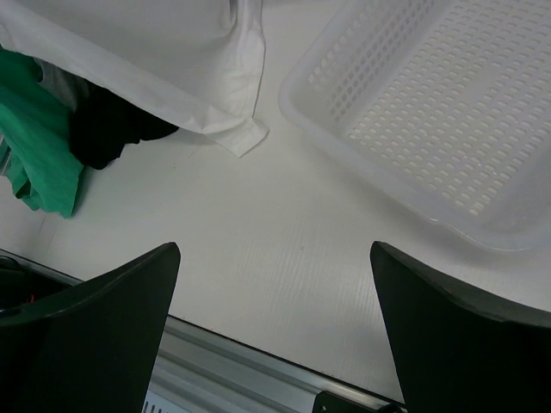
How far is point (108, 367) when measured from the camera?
91 mm

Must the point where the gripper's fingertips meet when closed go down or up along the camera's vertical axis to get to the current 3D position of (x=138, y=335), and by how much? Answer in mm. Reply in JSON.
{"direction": "down", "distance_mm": 23}

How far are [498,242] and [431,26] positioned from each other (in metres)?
0.305

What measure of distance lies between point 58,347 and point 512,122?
0.418 meters

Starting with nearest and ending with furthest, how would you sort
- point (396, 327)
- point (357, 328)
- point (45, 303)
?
point (45, 303) < point (396, 327) < point (357, 328)

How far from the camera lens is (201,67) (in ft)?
1.569

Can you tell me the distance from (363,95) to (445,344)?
0.368 meters

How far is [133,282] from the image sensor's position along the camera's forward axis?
4.16 inches

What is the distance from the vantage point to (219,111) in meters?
0.488

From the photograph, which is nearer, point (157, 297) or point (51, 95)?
point (157, 297)

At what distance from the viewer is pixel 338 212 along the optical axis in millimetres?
392

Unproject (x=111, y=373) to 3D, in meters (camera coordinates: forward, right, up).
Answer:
(0.092, -0.045, -0.045)

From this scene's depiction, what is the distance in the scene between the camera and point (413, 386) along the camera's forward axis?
105 millimetres

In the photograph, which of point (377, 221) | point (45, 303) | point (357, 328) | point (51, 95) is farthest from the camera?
point (51, 95)

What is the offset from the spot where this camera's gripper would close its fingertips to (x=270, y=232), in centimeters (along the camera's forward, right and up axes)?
(26.8, -0.6, -0.9)

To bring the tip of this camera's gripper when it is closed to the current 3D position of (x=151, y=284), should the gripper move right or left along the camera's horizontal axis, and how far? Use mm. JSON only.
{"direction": "left", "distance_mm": 43}

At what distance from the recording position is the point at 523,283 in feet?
1.004

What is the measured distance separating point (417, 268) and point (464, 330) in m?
0.034

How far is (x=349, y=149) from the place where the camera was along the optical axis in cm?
29.8

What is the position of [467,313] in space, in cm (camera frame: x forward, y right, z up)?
(7.5, 4.3, -2.3)

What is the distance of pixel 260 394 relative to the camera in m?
0.367

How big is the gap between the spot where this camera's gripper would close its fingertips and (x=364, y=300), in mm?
238

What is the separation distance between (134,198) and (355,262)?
35.4 centimetres

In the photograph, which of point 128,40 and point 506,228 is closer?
point 506,228

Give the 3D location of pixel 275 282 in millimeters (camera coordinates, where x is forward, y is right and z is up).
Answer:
(397, -1, -85)

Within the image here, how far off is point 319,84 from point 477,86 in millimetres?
178
